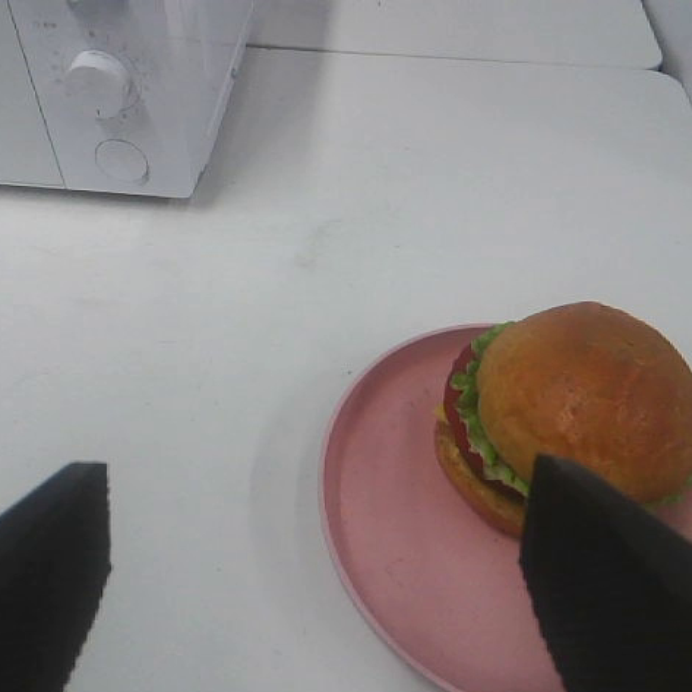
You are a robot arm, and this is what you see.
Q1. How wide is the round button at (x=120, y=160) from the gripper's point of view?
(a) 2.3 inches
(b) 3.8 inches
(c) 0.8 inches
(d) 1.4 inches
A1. (d) 1.4 inches

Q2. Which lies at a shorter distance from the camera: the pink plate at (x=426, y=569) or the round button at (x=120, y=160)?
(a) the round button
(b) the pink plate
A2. (b) the pink plate

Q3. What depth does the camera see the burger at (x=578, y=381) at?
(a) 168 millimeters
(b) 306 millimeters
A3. (b) 306 millimeters

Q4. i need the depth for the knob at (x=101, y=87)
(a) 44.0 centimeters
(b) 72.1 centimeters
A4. (a) 44.0 centimeters

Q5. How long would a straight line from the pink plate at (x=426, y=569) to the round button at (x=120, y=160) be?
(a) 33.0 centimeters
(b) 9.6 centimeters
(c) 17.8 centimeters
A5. (a) 33.0 centimeters

